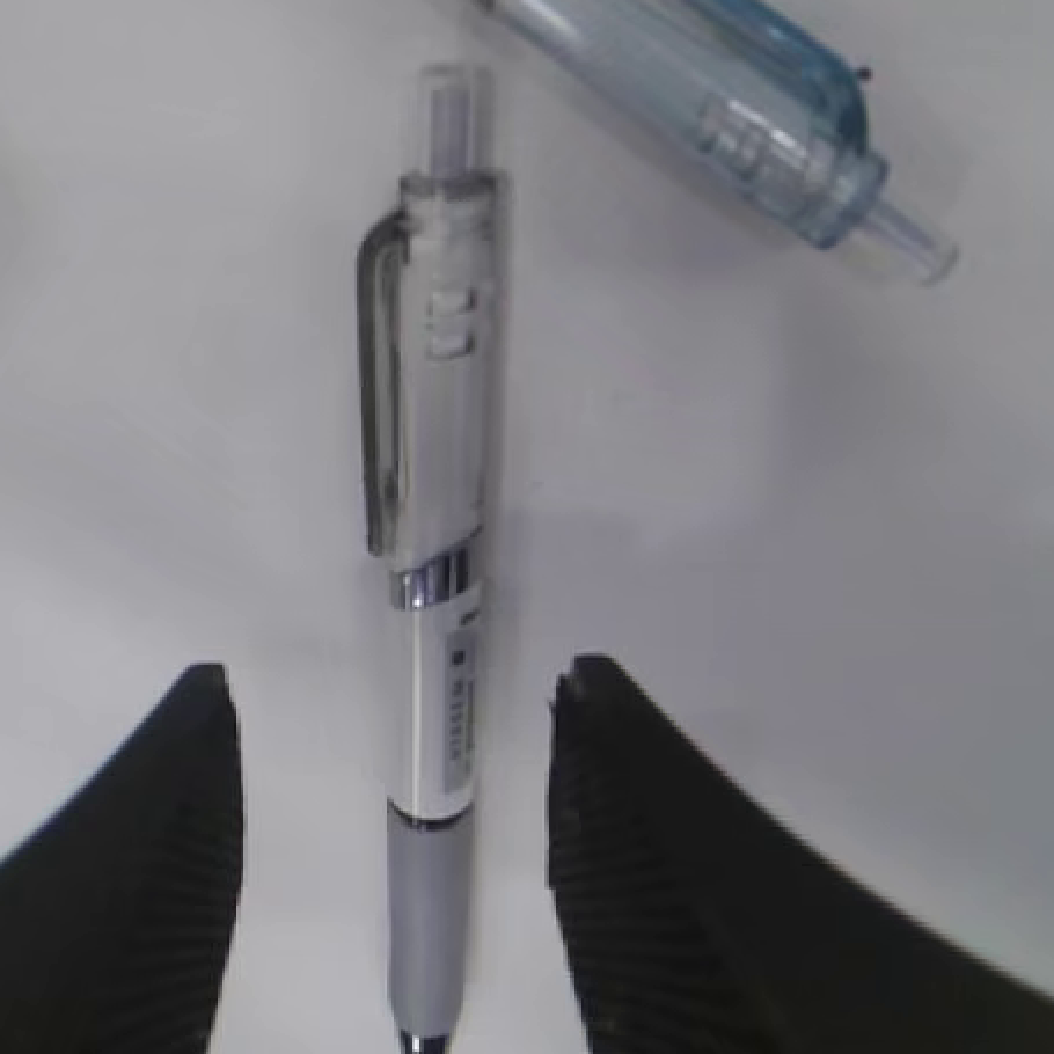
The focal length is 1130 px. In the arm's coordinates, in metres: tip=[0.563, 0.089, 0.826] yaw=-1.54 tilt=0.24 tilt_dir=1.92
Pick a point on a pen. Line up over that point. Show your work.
Pen: pixel (649, 24)
Going straight down, the gripper lands at: (425, 574)
Offset right in the picture ≈ 0.020 m
Offset up in the picture ≈ 0.063 m
Picture right, in the arm's axes = (cos(yaw), sin(yaw)) = (cos(-1.54), sin(-1.54)) = (0.031, -1.000)
Picture up, in the arm's axes = (-sin(yaw), cos(yaw)) = (1.000, 0.031)
Move = offset right × picture right + offset up × picture up = 0.020 × (0.031, -1.000) + 0.063 × (1.000, 0.031) = (0.064, -0.018) m
New position = tip + move = (0.563, 0.089) + (0.064, -0.018) = (0.627, 0.071) m
Length of the move = √(0.064² + (-0.018)²) = 0.066 m
Lined up to begin with (within 0.02 m)? 0.066 ≥ 0.02, so no
